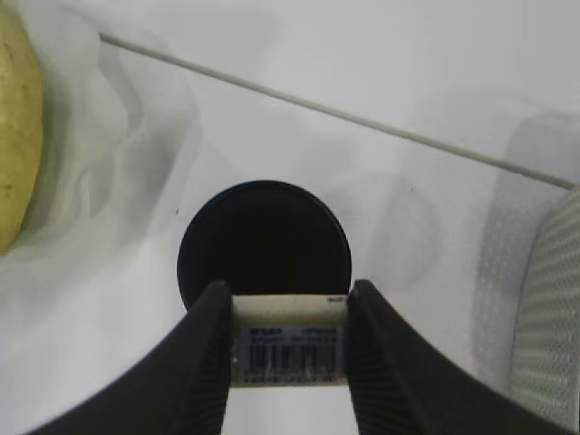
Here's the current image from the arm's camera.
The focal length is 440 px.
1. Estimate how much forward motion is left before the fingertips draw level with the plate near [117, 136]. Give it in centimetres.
19.8 centimetres
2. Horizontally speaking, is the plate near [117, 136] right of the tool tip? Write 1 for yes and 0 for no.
0
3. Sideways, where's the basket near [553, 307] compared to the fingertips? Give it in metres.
Right: 0.151 metres
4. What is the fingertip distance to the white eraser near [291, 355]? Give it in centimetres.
1.6 centimetres
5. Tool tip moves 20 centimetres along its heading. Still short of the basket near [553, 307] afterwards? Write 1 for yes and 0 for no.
0
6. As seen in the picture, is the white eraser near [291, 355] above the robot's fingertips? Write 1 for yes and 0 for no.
0
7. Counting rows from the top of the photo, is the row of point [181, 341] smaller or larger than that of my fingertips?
Larger
